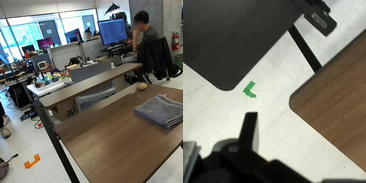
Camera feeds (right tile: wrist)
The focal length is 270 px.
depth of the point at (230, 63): 33.7 cm.
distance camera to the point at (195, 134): 136.3 cm.
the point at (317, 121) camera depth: 44.6 cm.
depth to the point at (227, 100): 125.4 cm.
